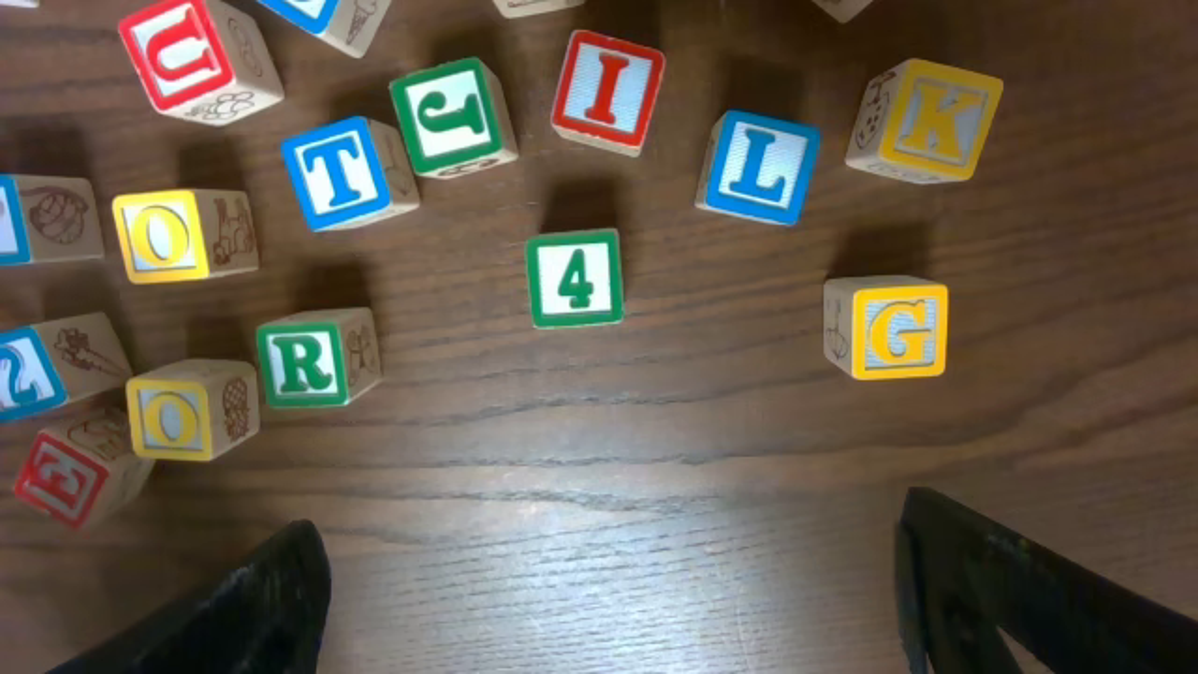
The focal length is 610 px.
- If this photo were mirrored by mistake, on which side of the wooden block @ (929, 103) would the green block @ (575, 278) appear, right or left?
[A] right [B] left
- [A] right
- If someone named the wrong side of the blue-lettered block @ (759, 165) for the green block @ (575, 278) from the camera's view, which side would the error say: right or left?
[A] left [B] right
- [B] right
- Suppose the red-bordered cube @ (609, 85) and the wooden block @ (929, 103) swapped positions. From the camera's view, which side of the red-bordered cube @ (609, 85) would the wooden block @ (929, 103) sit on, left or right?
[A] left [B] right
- [A] left
